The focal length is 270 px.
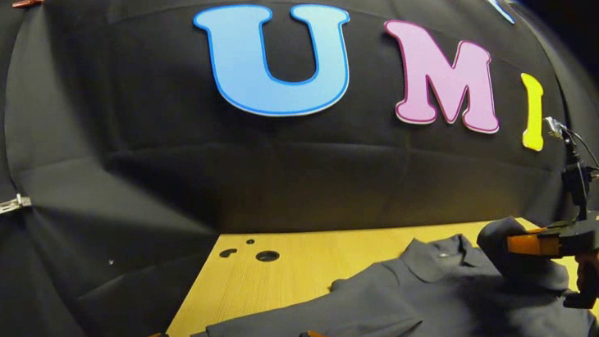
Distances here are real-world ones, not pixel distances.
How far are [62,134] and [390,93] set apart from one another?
75.4 centimetres

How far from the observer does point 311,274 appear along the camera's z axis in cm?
48.1

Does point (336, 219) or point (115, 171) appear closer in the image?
point (115, 171)

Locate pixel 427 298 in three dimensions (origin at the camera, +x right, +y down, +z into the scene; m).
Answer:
(0.227, 0.219, 0.348)

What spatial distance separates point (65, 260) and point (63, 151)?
0.964ft

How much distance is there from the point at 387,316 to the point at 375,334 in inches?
1.65

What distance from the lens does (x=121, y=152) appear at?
1.661 feet

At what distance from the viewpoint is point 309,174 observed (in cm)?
61.7

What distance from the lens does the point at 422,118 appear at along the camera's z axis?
586 mm

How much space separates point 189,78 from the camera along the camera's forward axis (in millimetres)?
489

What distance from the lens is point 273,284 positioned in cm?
43.9

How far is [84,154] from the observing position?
460 mm

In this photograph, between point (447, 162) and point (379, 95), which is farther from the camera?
point (447, 162)

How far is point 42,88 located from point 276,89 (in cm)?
54.3

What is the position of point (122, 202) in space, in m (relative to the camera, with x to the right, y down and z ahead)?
(-0.416, 0.078, 0.516)

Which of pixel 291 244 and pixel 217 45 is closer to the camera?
pixel 217 45

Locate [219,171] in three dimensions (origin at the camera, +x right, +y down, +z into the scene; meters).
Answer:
(-0.181, 0.006, 0.582)

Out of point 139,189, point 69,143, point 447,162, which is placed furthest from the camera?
point 447,162

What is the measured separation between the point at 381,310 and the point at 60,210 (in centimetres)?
67.5

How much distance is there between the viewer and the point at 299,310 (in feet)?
1.103

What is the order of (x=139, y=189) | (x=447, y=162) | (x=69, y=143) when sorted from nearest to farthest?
(x=69, y=143), (x=139, y=189), (x=447, y=162)

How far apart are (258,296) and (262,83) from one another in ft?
1.523

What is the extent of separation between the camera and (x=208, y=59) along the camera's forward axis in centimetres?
48.3
